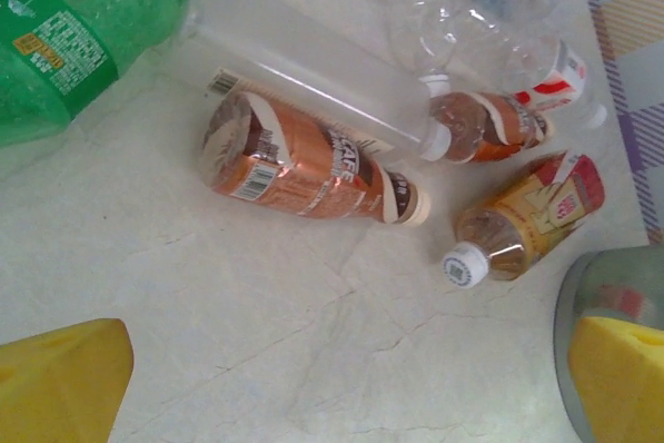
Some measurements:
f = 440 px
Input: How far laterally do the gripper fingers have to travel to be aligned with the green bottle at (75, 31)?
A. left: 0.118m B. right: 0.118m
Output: A
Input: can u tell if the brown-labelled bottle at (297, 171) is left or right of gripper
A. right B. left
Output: B
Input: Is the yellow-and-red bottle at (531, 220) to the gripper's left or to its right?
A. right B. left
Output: A
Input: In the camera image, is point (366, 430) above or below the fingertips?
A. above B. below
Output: B
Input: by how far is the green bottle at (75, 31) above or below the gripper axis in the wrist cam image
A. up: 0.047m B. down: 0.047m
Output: A
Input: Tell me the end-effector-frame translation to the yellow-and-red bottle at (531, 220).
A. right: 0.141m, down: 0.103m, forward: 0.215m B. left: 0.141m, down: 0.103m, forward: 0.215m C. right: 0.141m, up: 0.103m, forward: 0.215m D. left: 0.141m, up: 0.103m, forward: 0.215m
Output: A
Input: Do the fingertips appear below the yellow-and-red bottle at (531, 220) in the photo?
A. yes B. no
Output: A
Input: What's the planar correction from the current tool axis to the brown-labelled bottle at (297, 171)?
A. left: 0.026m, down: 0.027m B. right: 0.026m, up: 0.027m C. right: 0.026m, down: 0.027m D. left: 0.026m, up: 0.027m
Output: A
